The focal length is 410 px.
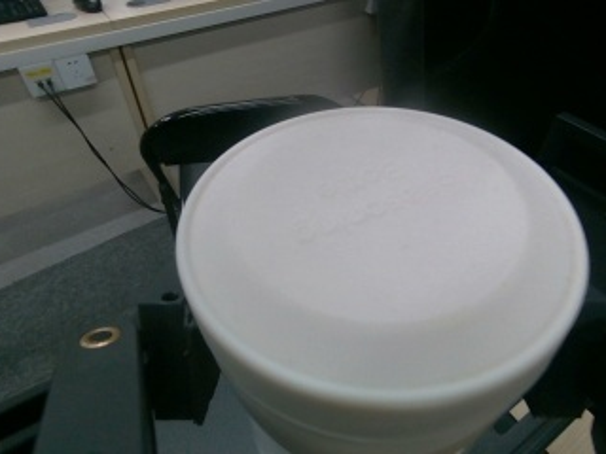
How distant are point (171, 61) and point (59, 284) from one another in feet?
3.554

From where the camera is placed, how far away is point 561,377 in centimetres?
8.5

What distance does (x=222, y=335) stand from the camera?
2.42 inches

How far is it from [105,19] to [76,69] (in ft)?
0.752

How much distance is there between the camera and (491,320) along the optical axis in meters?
0.061

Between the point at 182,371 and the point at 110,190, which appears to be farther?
the point at 110,190

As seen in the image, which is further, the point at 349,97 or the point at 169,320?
the point at 349,97

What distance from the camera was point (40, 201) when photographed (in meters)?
1.928

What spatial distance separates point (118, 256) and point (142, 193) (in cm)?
44.3

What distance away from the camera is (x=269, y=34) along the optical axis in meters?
2.091

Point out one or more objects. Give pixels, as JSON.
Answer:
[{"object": "round white lid", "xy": [381, 246]}]

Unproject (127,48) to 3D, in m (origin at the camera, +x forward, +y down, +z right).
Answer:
(1.770, -0.765, -0.747)

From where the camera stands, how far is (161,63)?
1887 mm

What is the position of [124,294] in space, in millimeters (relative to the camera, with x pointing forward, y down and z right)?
(1553, 252, -668)

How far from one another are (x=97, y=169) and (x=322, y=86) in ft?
4.350

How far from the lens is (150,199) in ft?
6.628

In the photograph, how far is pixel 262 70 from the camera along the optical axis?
2.184 meters
